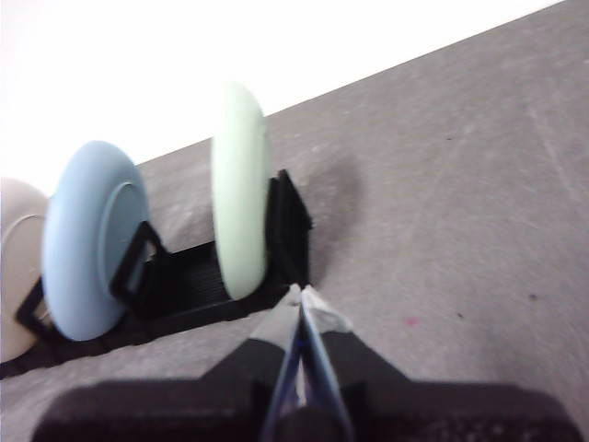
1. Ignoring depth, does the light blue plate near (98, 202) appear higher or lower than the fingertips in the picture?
higher
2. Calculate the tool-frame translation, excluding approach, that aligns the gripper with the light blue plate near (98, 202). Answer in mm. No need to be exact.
left by 172 millimeters; down by 42 millimeters
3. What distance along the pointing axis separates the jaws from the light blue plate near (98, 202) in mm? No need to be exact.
~221 millimeters
